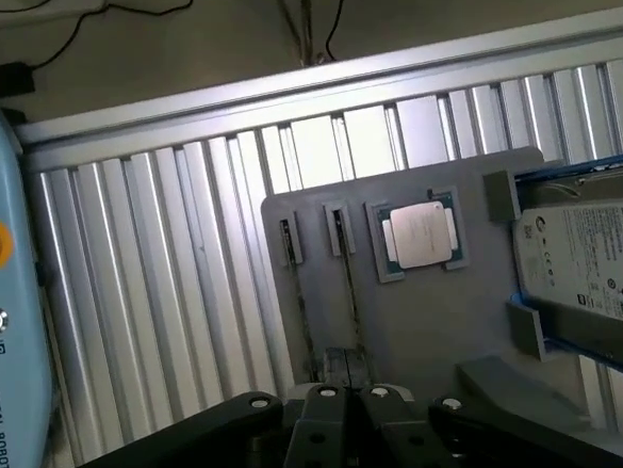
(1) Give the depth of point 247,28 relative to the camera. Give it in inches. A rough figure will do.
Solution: 46in.
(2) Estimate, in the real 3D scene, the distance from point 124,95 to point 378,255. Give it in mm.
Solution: 1144mm.
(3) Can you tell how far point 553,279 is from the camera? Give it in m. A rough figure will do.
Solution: 0.25m.
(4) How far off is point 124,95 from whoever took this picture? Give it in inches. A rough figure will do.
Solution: 47in.
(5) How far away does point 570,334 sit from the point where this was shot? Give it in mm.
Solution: 247mm.
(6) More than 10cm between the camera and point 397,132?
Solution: Yes.
